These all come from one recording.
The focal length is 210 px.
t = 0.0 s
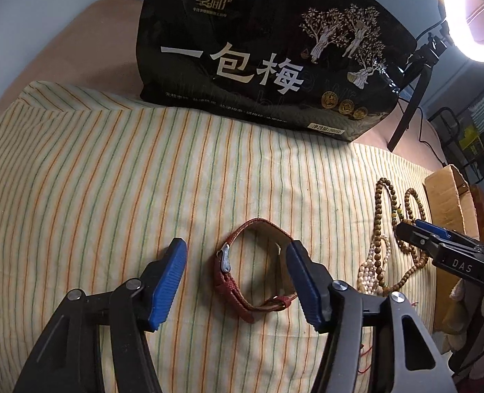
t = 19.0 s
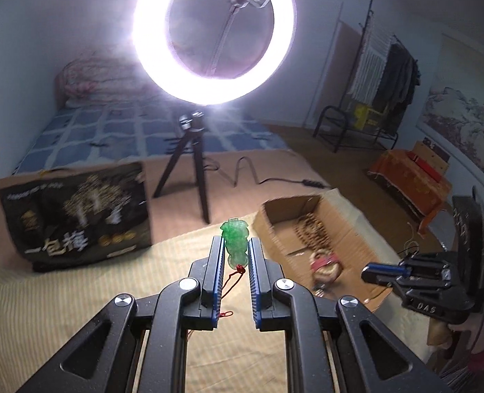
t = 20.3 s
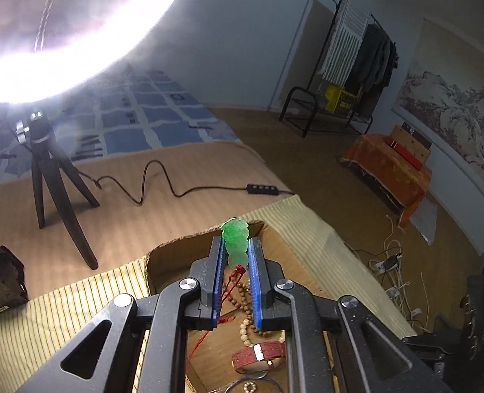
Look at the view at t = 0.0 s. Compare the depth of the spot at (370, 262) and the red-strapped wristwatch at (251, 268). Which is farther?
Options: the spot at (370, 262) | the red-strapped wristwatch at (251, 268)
the spot at (370, 262)
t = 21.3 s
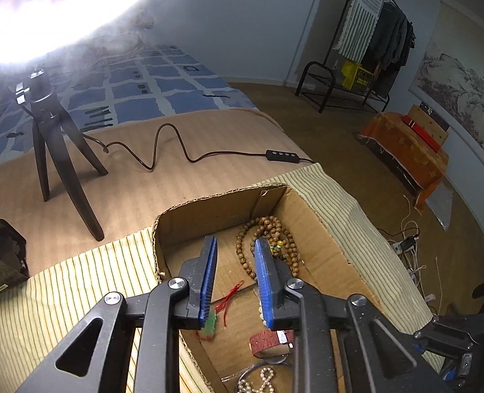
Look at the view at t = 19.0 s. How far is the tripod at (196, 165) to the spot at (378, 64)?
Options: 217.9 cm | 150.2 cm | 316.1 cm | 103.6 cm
217.9 cm
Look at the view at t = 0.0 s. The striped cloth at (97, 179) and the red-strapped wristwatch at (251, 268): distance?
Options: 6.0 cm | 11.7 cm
11.7 cm
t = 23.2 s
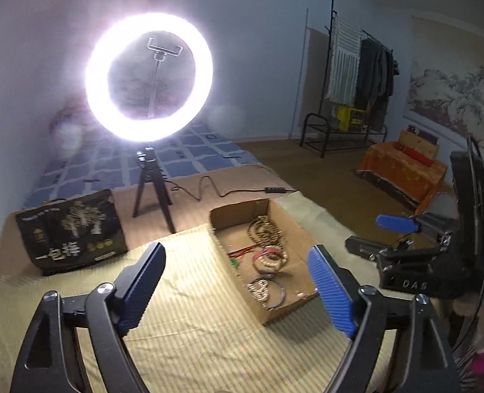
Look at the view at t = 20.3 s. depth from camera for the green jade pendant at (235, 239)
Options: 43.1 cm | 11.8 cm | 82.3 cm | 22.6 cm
11.8 cm
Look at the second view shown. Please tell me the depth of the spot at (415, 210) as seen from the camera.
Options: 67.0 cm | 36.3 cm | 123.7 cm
123.7 cm
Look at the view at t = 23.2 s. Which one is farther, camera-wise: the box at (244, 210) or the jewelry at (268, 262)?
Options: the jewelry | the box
the box
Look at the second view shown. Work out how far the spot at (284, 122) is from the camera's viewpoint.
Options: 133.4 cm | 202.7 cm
202.7 cm
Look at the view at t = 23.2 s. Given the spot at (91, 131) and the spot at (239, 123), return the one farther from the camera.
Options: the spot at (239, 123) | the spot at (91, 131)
the spot at (239, 123)
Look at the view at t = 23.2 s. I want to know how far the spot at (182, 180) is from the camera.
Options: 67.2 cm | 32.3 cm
67.2 cm
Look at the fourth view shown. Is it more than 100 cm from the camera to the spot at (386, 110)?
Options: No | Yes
Yes
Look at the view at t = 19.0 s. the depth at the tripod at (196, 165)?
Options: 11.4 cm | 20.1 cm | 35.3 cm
35.3 cm
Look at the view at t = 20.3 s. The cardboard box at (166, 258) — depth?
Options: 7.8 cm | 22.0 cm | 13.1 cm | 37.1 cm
22.0 cm
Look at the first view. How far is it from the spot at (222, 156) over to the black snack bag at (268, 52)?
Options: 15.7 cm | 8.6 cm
8.6 cm
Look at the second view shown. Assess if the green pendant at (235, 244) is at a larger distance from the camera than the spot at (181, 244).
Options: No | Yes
No
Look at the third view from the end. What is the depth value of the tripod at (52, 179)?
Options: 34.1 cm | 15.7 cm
15.7 cm
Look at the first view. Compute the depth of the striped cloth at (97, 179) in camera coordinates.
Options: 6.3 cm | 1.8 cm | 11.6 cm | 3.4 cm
11.6 cm
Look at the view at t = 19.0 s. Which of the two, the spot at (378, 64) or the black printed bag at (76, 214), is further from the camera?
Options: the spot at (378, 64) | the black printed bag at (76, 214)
the spot at (378, 64)
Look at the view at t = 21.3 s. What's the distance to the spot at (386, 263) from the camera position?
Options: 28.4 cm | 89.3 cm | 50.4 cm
28.4 cm
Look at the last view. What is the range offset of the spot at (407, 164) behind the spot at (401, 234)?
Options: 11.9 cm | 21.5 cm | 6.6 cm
21.5 cm
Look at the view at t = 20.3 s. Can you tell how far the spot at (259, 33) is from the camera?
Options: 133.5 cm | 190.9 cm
133.5 cm
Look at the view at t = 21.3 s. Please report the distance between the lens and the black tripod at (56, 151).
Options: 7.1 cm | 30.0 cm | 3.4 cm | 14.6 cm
14.6 cm
